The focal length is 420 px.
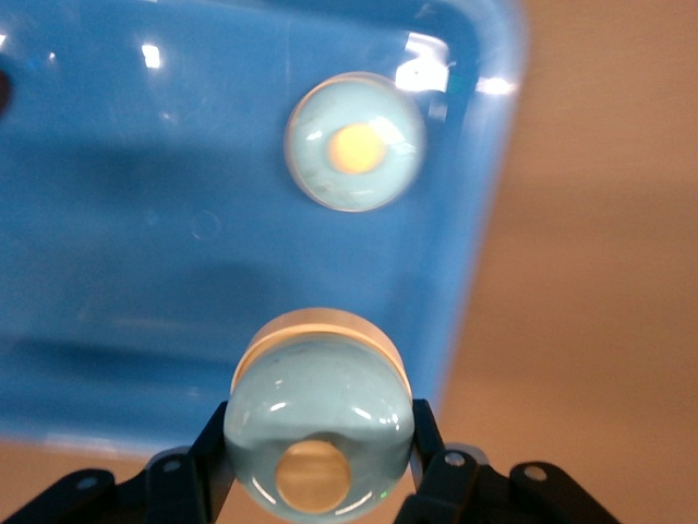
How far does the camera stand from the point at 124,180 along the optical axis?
21.9 cm

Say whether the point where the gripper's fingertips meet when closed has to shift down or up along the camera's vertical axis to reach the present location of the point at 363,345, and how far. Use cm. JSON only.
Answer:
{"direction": "up", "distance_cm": 3.5}

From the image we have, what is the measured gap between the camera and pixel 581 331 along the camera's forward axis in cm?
25.1

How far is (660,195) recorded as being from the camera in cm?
22.6

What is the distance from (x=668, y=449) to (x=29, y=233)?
415 mm

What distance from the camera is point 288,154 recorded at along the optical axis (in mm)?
192

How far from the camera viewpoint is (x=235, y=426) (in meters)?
0.121

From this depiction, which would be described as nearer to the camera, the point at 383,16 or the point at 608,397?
the point at 383,16

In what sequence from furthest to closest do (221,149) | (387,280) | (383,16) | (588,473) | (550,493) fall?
(588,473) → (387,280) → (221,149) → (383,16) → (550,493)

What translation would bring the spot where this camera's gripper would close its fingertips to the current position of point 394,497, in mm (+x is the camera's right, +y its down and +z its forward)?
(40, 103, 128)

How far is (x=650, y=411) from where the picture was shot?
27.0 centimetres

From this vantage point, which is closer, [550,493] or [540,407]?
[550,493]

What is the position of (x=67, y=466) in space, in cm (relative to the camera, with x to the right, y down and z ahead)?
(-19.0, 13.6, 27.9)

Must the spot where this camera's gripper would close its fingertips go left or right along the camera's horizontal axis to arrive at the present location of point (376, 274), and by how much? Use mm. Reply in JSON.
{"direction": "right", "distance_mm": 25}

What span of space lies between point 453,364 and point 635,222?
0.129 meters

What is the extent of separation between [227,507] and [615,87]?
0.346 m

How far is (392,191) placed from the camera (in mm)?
193

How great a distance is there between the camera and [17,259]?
0.763 feet

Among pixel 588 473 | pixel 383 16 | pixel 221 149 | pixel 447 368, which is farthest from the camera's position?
pixel 588 473

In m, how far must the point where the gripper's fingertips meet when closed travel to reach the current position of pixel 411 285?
0.099

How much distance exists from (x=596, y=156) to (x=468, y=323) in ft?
0.371

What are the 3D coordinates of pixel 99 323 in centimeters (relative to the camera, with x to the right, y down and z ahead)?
(-14.8, 3.5, 24.6)

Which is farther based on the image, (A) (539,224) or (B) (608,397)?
(B) (608,397)

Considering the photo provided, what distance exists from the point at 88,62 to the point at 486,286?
23.6cm

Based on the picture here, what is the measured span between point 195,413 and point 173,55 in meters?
0.199

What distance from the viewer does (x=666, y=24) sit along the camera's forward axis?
0.201m

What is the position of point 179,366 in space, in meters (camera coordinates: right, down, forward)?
(-0.104, 0.062, 0.255)
